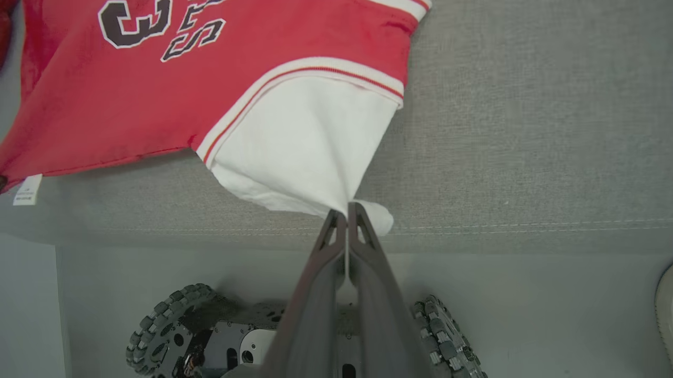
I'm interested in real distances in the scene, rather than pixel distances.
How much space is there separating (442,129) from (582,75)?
0.092 m

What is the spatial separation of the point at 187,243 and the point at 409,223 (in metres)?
0.236

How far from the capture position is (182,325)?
489 millimetres

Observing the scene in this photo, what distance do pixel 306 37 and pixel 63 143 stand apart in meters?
0.277

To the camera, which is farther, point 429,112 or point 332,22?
point 429,112

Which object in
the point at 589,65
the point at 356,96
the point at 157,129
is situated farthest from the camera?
the point at 157,129

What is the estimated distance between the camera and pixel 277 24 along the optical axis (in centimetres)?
18.2

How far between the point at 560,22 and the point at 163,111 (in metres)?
0.298

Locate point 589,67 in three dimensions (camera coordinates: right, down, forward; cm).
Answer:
(16.4, -7.8, 15.9)

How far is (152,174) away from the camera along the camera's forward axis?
0.856 feet

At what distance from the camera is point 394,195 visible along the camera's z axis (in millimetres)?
203

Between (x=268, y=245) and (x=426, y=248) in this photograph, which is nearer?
(x=426, y=248)

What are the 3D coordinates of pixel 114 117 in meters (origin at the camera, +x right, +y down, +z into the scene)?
(-0.207, -0.065, 0.236)

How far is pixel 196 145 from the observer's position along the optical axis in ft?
0.613

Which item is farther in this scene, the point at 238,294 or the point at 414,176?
the point at 238,294

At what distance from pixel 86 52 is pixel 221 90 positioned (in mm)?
187

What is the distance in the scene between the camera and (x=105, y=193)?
0.942 ft

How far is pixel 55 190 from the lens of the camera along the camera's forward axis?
312mm

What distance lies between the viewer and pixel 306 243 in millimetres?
233

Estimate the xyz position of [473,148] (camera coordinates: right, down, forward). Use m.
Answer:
(0.098, -0.028, 0.183)

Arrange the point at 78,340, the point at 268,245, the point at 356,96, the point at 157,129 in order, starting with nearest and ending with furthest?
the point at 356,96 < the point at 157,129 < the point at 268,245 < the point at 78,340

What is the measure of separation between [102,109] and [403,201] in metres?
0.299

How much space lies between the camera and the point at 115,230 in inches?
12.05
